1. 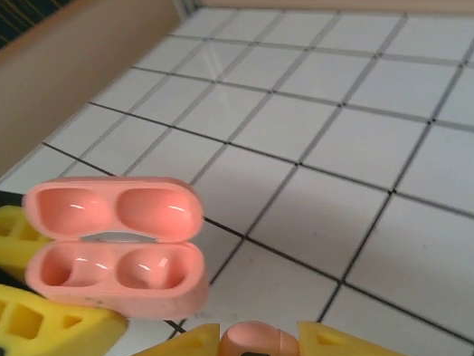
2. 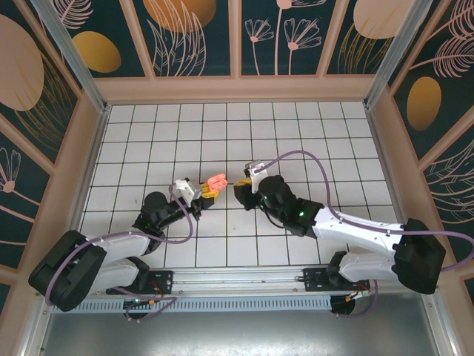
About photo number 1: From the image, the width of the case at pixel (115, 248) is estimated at 5.5 cm.
